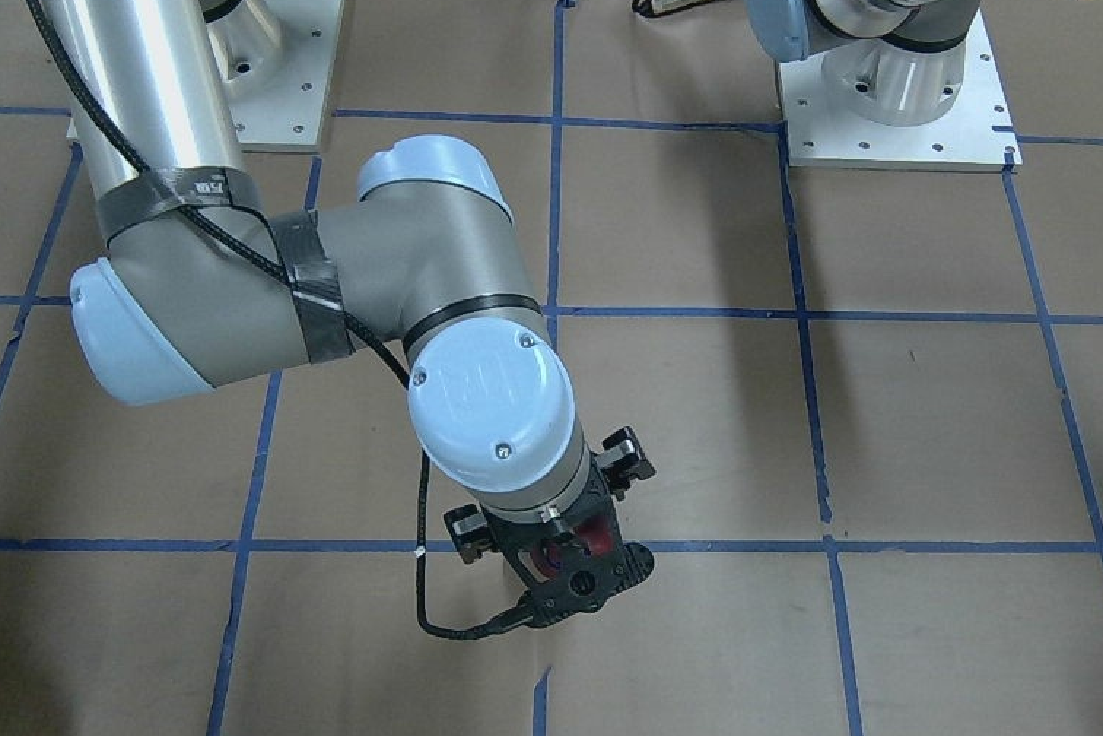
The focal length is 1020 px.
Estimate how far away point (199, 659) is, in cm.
79.5
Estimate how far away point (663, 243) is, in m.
1.020
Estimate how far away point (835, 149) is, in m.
1.085
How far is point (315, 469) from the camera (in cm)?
87.8
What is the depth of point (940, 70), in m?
1.062
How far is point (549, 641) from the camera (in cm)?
81.0
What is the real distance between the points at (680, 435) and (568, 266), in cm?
21.3
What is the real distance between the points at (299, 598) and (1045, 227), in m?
0.803
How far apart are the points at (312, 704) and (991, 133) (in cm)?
87.4
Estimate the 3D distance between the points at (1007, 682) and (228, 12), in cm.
94.5
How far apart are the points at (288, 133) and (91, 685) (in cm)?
56.6
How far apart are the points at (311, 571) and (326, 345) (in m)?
0.369
